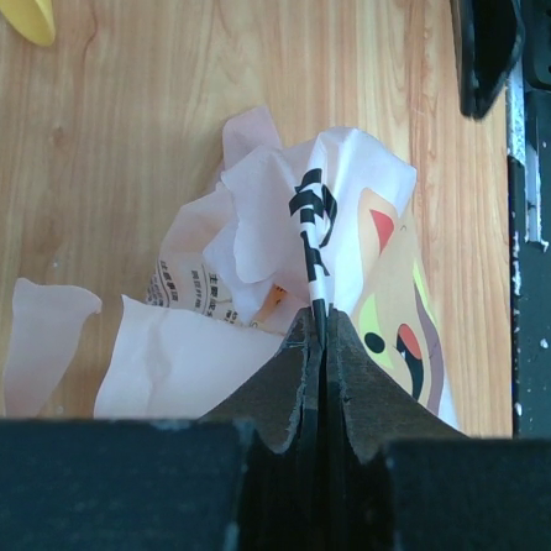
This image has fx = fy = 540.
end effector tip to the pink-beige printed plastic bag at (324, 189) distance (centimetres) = 3.9
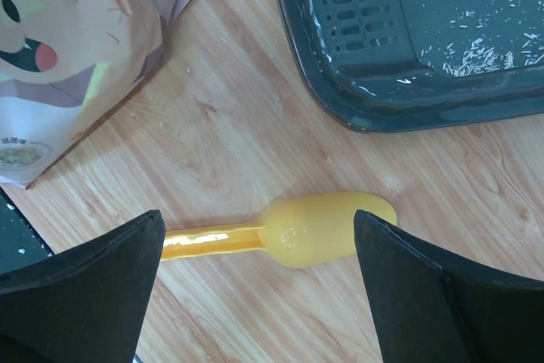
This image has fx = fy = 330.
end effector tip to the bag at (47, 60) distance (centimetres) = 16.6
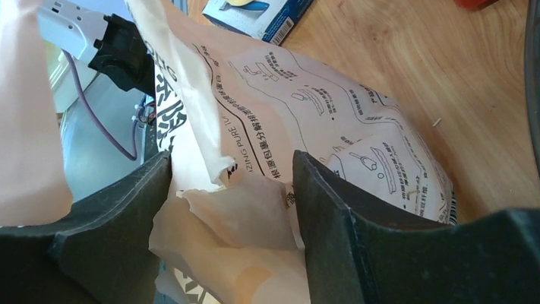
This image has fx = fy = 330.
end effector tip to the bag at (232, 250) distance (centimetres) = 4.3
